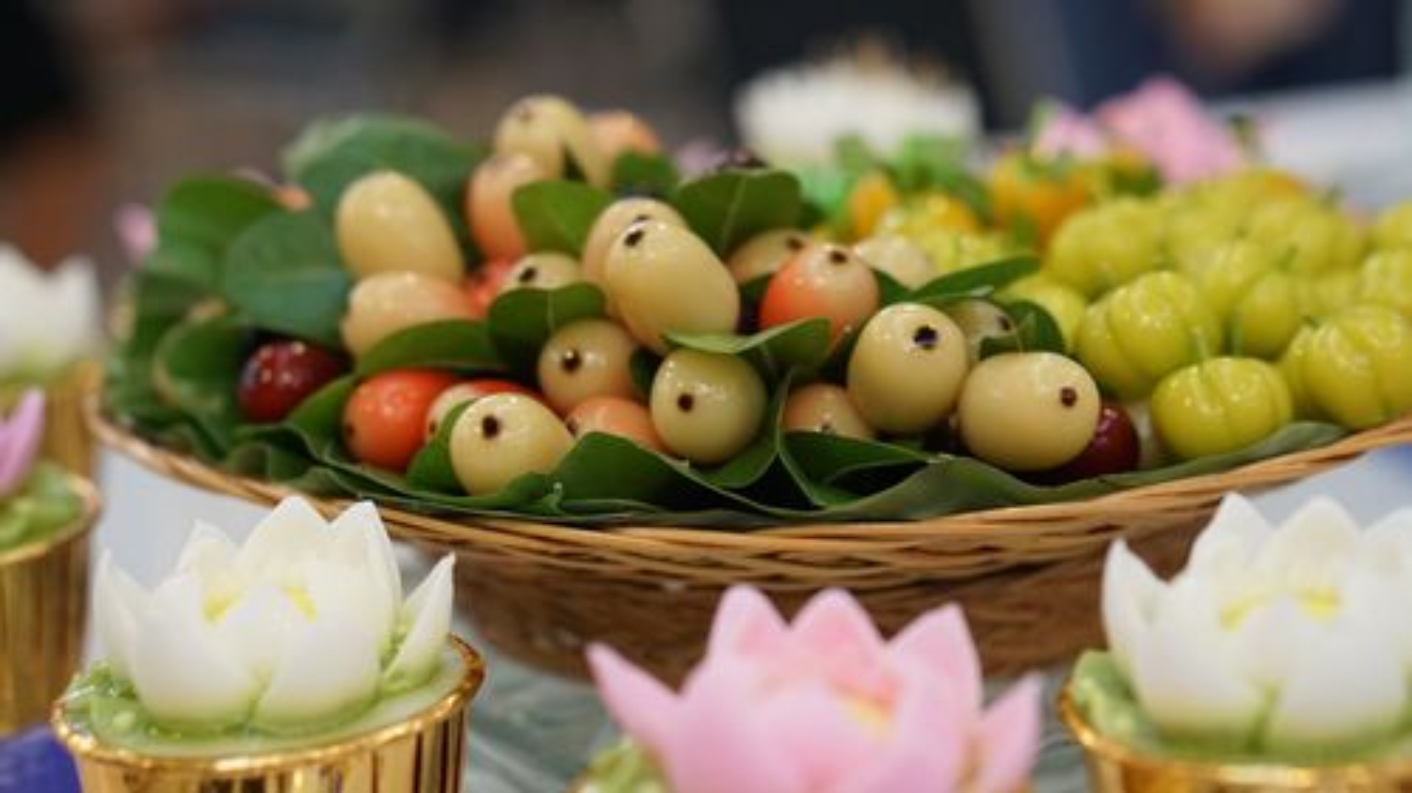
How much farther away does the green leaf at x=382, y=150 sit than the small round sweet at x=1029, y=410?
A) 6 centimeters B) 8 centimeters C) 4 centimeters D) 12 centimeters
D)
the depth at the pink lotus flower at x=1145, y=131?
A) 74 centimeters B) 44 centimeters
A)
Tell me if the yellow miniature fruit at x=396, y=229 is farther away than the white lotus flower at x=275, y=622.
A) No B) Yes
B)
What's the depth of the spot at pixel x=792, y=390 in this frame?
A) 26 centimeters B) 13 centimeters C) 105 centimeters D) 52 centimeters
D)
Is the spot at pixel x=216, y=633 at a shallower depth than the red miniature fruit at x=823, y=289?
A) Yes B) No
A)
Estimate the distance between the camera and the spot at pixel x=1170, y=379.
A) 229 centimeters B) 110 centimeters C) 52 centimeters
C)
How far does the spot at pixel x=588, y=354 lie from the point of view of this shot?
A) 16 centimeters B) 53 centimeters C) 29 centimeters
B)
